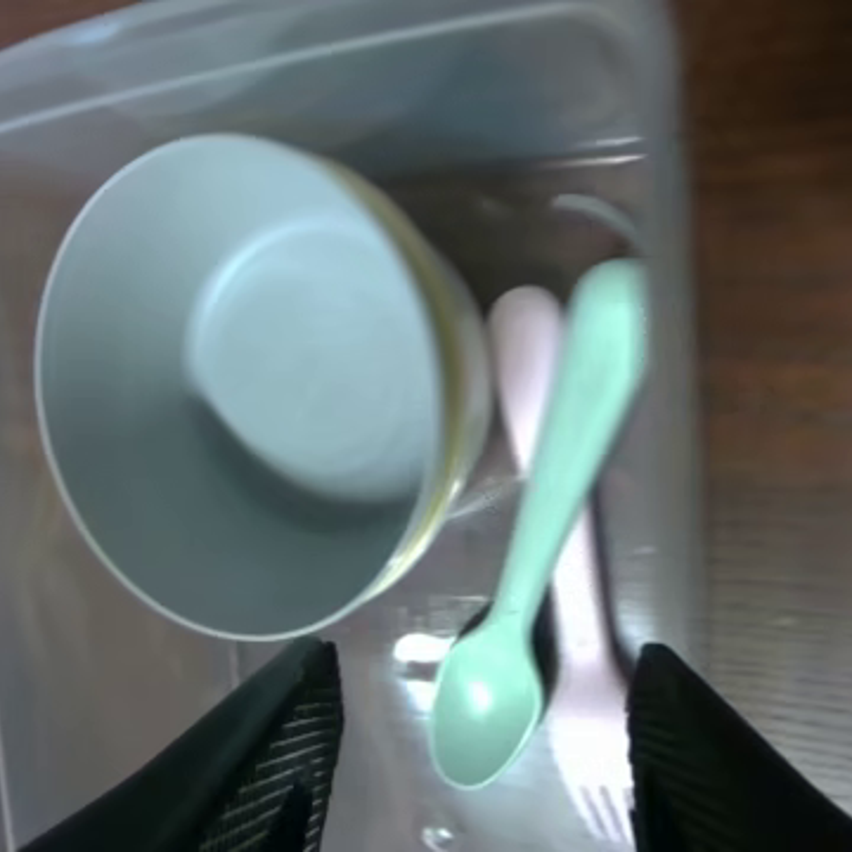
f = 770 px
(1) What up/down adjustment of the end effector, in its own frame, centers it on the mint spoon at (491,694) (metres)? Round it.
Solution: 0.09 metres down
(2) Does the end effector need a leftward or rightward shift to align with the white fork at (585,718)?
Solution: right
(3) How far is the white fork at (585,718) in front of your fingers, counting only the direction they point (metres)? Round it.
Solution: 0.09 metres
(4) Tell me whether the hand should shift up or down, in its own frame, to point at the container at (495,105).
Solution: up
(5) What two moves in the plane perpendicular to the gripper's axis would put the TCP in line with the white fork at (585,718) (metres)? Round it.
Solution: 0.03 metres right and 0.10 metres down
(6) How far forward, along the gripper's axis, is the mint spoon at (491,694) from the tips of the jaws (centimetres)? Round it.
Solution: 10 centimetres
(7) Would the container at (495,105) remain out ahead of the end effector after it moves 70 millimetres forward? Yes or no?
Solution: yes
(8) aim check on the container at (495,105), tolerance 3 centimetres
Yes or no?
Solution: no
